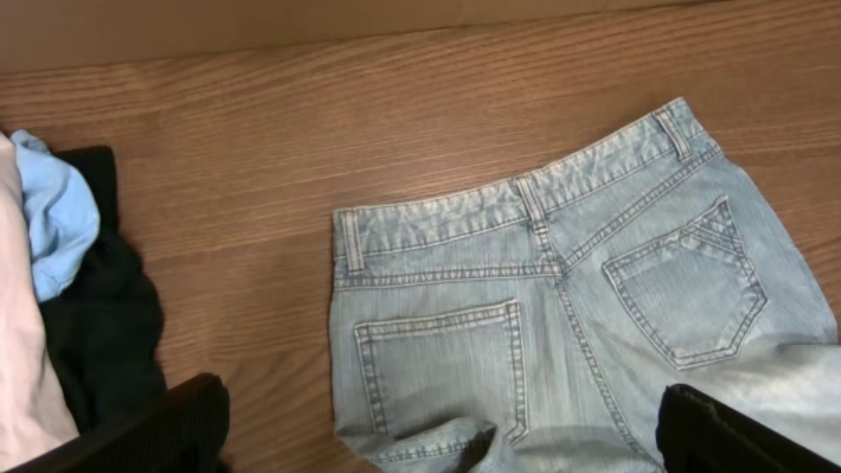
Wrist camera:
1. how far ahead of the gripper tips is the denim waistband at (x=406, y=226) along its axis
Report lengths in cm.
Around 27.7 cm to go.
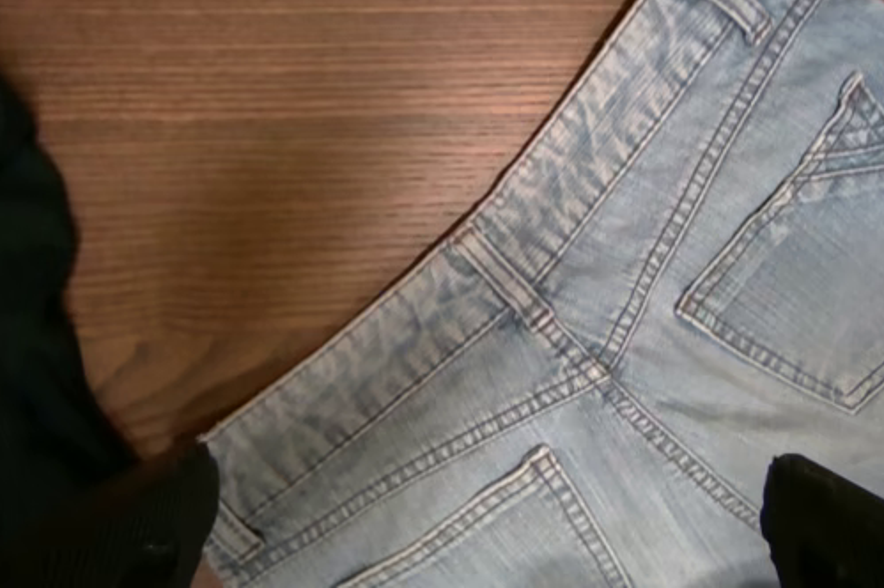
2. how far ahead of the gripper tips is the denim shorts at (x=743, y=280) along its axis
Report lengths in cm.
Around 17.8 cm to go.
